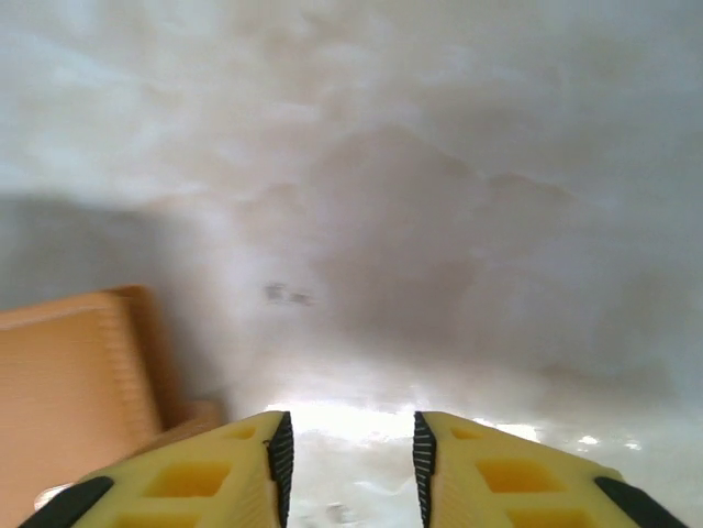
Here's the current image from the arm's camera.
Which is more close to camera, pixel (449, 208) or pixel (91, 200)? Format: JSON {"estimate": "pixel (449, 208)"}
Which is more close to camera, pixel (702, 207) or pixel (180, 240)? Format: JSON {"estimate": "pixel (702, 207)"}
Compute the norm of the vector from pixel (702, 207) to pixel (655, 480). (in cm) Format: JSON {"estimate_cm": 6.8}
distance pixel (408, 282) and pixel (449, 208)
(in cm) Format: JSON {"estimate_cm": 2.2}
How far from the camera would you say pixel (490, 54) is, in cm? Format: JSON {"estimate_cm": 10.2}
How far is pixel (655, 480) from me, looking through this camera, in cm? Format: JSON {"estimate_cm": 10.8}
